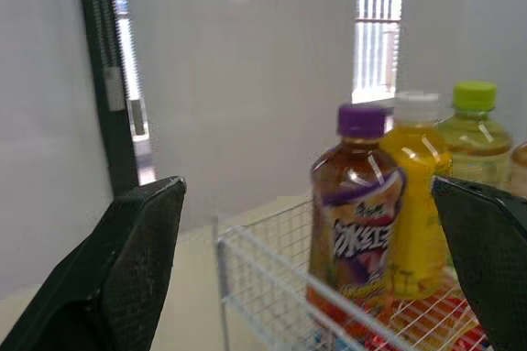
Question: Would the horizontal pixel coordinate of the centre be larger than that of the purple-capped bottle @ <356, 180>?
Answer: No.

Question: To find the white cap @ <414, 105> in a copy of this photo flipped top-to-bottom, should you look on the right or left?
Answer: Right.

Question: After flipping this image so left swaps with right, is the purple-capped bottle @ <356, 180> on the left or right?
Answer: Left.

